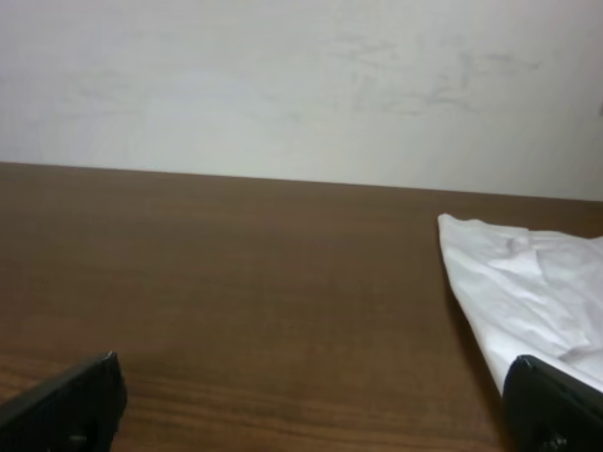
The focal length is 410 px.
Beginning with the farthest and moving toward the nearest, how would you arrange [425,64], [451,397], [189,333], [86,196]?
1. [86,196]
2. [425,64]
3. [189,333]
4. [451,397]

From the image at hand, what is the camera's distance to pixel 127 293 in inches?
15.42

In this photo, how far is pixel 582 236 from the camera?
49.9 centimetres

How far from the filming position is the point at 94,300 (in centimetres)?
38.2

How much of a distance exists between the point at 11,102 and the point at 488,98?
70.2 cm

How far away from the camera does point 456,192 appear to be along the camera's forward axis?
603mm

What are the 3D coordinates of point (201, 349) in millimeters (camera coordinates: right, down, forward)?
(-80, 100, 331)

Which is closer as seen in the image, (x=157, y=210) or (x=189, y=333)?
(x=189, y=333)

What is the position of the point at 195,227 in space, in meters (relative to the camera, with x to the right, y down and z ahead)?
(-0.129, 0.002, 0.502)

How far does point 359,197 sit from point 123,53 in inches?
15.33

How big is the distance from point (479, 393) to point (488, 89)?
414 millimetres

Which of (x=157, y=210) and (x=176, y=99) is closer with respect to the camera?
(x=157, y=210)

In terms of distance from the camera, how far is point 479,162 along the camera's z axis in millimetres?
591

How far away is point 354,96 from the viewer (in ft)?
1.861

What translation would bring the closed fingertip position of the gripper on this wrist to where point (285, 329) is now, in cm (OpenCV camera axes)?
(-1.6, 5.4, 25.6)

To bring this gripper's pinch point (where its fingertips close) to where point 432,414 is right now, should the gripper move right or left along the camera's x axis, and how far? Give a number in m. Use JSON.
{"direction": "right", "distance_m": 0.088}

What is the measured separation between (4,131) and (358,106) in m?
0.558

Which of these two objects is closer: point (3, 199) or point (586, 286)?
point (586, 286)

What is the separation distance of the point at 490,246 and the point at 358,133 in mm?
246

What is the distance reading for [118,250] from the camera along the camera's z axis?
458 mm

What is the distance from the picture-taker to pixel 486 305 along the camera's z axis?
368 millimetres

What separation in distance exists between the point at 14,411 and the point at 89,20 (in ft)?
2.068

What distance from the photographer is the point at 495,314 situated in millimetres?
357

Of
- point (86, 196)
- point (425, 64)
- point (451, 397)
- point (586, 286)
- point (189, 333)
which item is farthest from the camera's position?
point (86, 196)

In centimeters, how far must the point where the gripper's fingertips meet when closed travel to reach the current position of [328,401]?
21.4

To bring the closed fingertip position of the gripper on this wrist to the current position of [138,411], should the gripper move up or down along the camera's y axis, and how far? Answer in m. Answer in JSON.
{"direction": "down", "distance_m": 0.092}

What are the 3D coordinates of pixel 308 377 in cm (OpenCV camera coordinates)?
(0.5, 11.4, 30.7)
